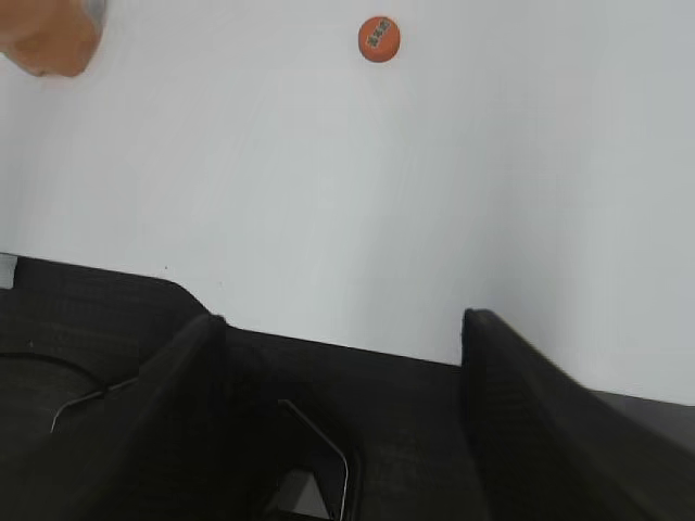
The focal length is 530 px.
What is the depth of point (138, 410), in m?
0.080
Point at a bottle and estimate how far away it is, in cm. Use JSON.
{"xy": [49, 37], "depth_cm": 35.2}
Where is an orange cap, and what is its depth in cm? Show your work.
Location: (380, 33)
Edges: (358, 39), (400, 39)
Apparent size = 400 − 358 = 42 px
Actual size ≈ 2.9 cm
Distance = focal length × actual size / apparent size = 530 × 2.9 / 42 = 36.6 cm
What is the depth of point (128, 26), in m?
0.402
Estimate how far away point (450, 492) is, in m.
0.906
